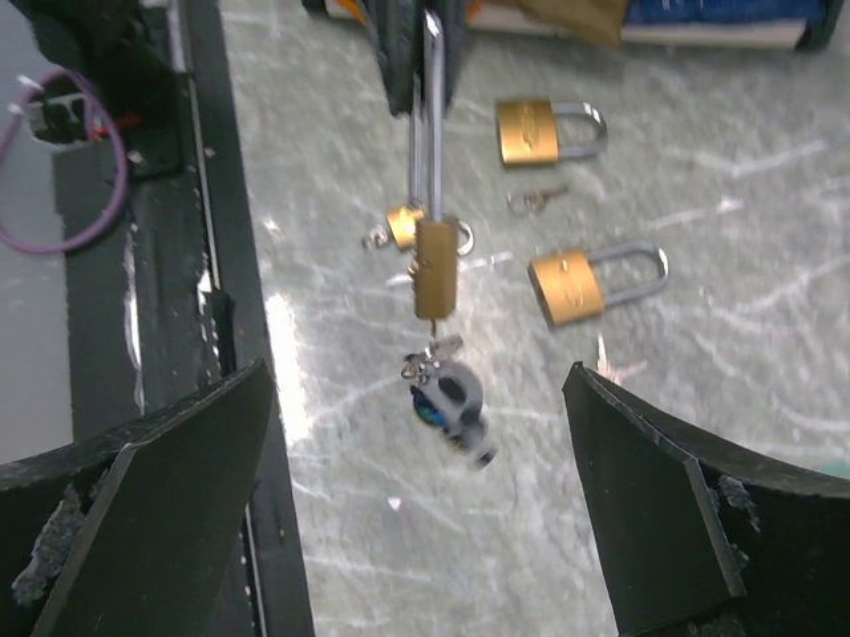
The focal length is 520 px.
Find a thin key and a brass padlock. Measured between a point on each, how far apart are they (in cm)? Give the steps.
Thin key: pixel (533, 202), depth ≈ 46.4 cm
Brass padlock: pixel (434, 266), depth ≈ 13.7 cm
Gap in the image plane ≈ 12.4 cm
Depth gap = 46.4 - 13.7 = 32.7 cm
Distance = sqrt(gap in the image plane^2 + depth gap^2) = sqrt(12.4^2 + 32.7^2) = 35.0 cm
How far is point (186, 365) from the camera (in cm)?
41.7
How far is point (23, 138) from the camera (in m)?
0.481
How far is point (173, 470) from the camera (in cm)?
9.5
